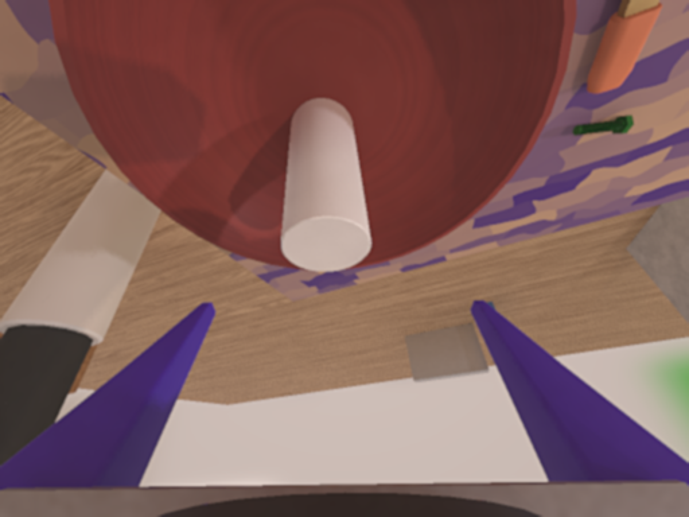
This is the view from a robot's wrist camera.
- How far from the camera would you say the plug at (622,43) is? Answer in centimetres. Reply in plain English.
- 11.8 centimetres or so.
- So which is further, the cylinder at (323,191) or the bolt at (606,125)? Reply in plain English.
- The more distant is the bolt.
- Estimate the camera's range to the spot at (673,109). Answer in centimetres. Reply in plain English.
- Approximately 15.5 centimetres.
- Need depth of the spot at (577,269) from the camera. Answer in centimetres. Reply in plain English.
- Maybe 164.8 centimetres.
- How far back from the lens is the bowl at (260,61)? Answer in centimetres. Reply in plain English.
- The depth is 11.9 centimetres.
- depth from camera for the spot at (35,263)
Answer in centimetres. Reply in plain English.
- Estimated at 124.0 centimetres.
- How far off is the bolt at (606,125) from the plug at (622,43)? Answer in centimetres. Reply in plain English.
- Estimated: 4.9 centimetres.
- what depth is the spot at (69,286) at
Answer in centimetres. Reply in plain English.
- I'd say 31.0 centimetres.
